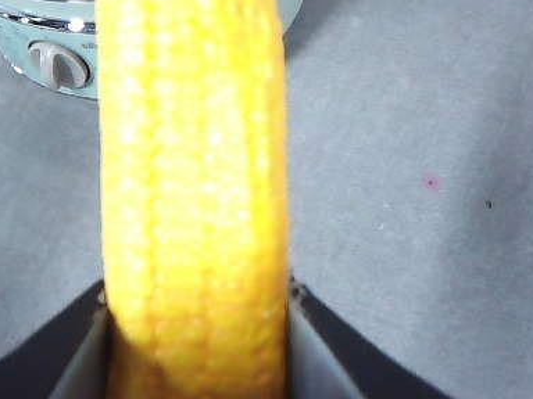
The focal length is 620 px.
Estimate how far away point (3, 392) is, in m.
0.084
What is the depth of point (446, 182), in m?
0.410
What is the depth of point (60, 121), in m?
0.477
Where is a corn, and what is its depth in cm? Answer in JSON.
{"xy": [192, 121], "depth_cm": 10.6}
